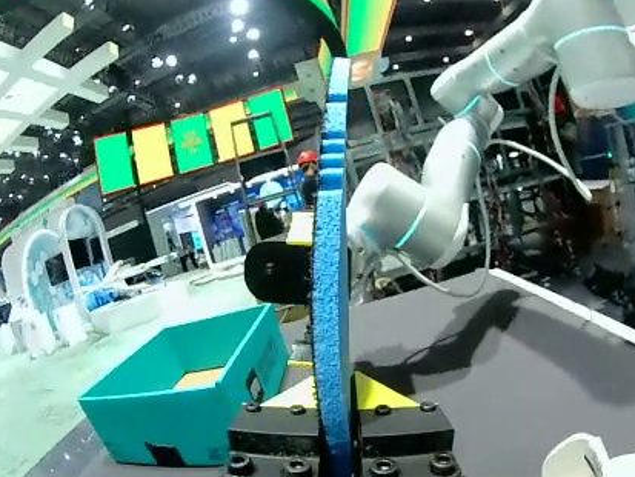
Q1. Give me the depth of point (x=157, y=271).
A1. Close to 5.896 m.

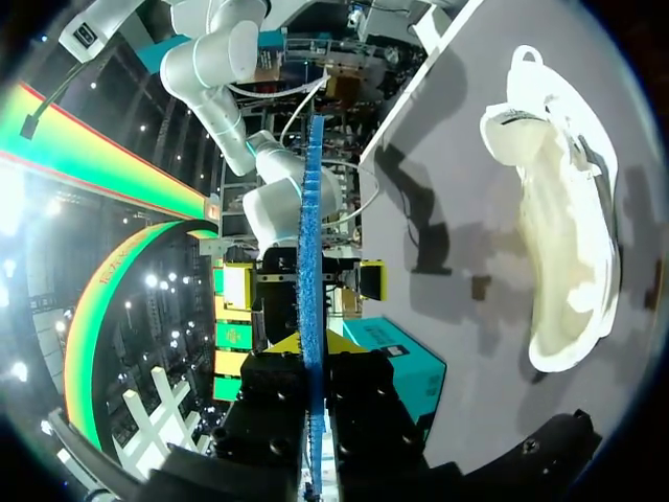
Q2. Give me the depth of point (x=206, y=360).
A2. Close to 5.846 m.

